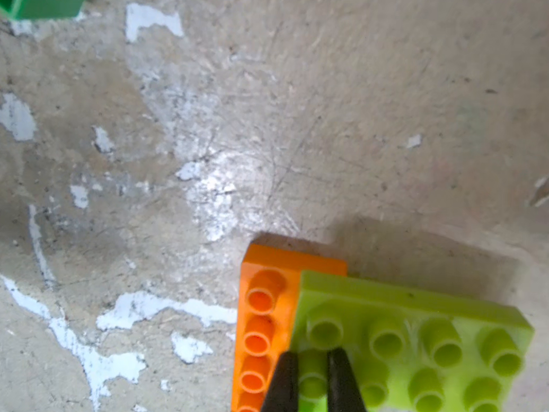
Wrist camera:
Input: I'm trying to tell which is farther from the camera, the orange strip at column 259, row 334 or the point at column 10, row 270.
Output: The point at column 10, row 270.
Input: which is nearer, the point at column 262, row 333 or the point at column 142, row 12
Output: The point at column 142, row 12.
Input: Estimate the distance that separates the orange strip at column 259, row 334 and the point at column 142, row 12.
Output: 9.0 cm.
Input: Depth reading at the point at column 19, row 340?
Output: 16.0 cm.
